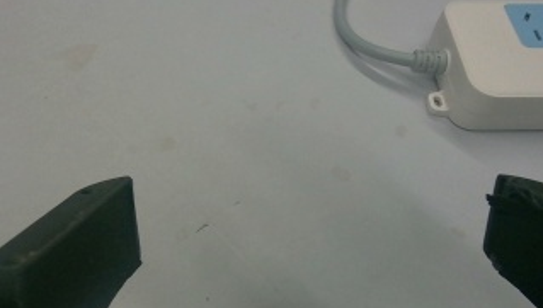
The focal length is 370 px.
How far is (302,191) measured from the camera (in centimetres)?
17.7

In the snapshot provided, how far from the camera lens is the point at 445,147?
19.0cm

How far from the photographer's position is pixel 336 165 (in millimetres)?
185

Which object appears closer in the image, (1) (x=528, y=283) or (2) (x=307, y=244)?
(1) (x=528, y=283)

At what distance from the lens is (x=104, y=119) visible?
201 millimetres

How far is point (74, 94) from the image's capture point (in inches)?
8.32

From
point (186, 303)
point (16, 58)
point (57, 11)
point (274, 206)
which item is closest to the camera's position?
point (186, 303)

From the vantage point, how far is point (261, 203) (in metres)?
0.174

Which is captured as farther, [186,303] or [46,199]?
[46,199]

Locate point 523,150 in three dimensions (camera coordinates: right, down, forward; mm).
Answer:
(131, -2, 189)

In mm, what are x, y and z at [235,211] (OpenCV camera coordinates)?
(-16, 27, 172)

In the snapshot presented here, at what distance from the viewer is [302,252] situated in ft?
0.529

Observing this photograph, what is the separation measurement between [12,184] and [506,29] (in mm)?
262

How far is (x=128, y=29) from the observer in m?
0.240

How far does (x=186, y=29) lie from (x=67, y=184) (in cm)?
12.0

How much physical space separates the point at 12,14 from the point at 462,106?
11.19 inches

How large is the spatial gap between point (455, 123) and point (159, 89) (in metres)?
0.164
